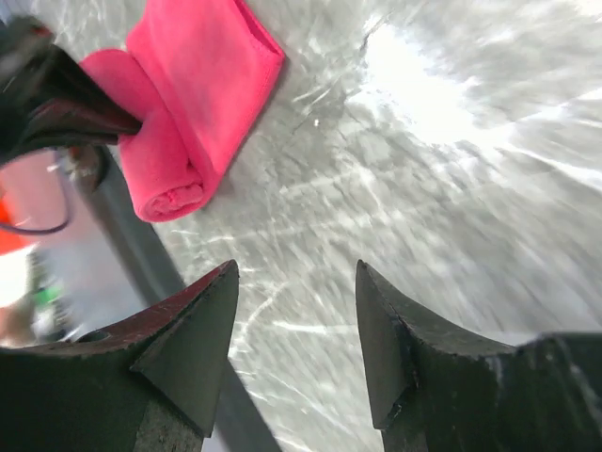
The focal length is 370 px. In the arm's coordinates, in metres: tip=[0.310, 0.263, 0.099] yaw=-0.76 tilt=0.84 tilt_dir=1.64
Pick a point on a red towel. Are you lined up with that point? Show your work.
Red towel: pixel (195, 74)
Spot straight below the gripper: (395, 217)
Offset right in the picture ≈ -0.169 m
Offset up in the picture ≈ 0.079 m
Picture right, in the arm's axes = (cos(yaw), sin(yaw)) = (cos(-0.76), sin(-0.76)) = (0.725, -0.689)
Picture up, in the arm's axes = (-sin(yaw), cos(yaw)) = (0.689, 0.725)
Move = offset right × picture right + offset up × picture up = -0.169 × (0.725, -0.689) + 0.079 × (0.689, 0.725) = (-0.068, 0.174) m
New position = tip + move = (0.310, 0.263) + (-0.068, 0.174) = (0.242, 0.437) m
Distance to move = √((-0.068)² + 0.174²) = 0.187 m
Lined up (within 0.02 m)? 0.187 ≥ 0.02, so no
